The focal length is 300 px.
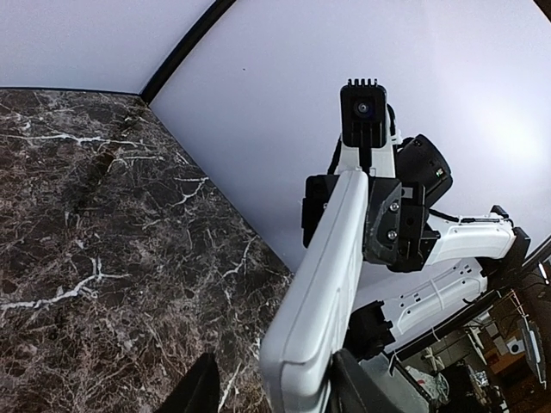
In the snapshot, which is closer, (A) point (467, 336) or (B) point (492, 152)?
(B) point (492, 152)

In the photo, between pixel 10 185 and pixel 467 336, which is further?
pixel 467 336

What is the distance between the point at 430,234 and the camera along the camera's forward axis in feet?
1.065

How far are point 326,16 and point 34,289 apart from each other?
2.437ft

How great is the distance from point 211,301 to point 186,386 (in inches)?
14.81

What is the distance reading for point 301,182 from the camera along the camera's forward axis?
69.2 cm

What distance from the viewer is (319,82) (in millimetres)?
627

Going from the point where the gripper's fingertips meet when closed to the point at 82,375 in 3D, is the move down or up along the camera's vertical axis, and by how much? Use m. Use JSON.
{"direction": "down", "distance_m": 0.110}

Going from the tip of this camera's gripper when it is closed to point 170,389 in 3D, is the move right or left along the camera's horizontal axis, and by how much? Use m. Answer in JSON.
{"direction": "left", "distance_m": 0.113}

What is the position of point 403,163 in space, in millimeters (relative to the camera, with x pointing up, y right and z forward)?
(46, 141, 284)

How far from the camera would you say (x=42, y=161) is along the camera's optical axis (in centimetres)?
33.4

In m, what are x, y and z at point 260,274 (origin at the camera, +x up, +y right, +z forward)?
(-0.130, -0.016, 0.572)

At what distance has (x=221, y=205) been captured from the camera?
640 millimetres

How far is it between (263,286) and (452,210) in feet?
1.519

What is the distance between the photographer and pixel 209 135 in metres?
0.735

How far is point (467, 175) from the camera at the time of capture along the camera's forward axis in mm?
569

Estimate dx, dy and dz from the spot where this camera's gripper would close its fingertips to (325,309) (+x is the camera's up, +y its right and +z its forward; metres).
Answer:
(0.025, 0.014, -0.013)

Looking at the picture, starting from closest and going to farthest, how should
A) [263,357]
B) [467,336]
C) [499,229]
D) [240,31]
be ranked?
1. [263,357]
2. [499,229]
3. [240,31]
4. [467,336]

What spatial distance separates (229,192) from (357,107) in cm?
56.9

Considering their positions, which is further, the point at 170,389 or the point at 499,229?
the point at 499,229

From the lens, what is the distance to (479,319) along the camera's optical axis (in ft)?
1.956

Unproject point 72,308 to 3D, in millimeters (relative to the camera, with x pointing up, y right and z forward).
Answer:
(-108, -210, 257)

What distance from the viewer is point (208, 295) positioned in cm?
43.1

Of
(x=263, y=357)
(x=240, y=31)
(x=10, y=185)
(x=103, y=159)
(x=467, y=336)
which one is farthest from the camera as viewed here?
(x=467, y=336)

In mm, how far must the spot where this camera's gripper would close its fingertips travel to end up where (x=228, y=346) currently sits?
333

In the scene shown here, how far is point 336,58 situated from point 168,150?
433 mm

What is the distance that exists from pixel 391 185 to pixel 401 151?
114 mm
